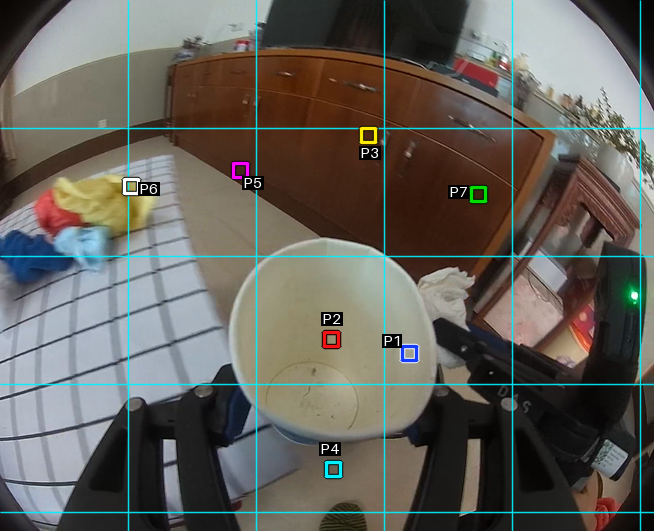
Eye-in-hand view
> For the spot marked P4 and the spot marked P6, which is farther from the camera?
the spot marked P4
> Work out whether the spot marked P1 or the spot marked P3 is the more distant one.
the spot marked P3
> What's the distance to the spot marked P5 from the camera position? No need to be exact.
1247 mm
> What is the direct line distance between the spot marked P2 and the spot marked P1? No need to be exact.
45 mm
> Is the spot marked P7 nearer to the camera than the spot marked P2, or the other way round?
the spot marked P2
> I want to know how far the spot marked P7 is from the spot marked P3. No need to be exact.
398 mm
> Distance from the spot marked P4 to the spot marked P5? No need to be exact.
1393 mm
